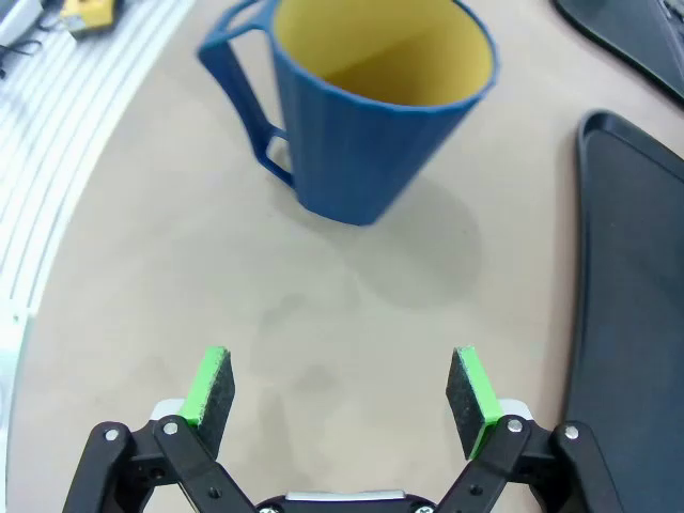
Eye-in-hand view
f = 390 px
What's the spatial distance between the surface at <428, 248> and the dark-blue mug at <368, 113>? 13.0 cm
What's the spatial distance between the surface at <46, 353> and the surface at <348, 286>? 18.5 cm
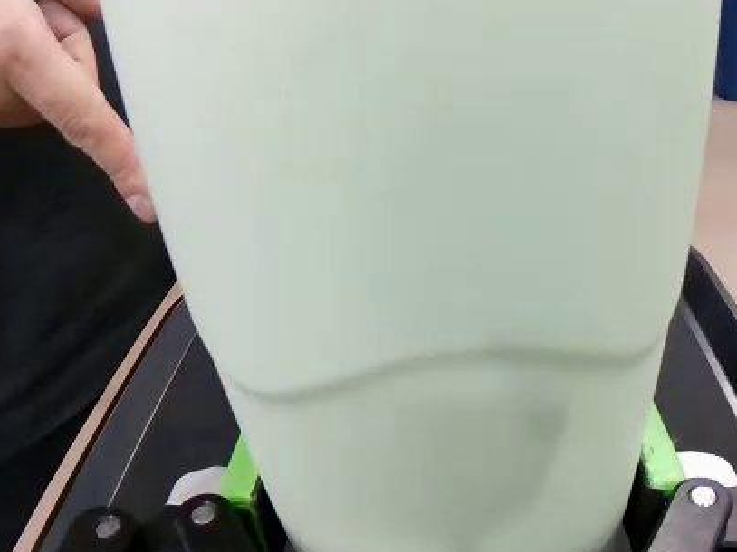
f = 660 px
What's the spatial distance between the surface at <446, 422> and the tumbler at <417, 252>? 2.5 cm
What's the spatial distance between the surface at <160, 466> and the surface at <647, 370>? 20.7 cm
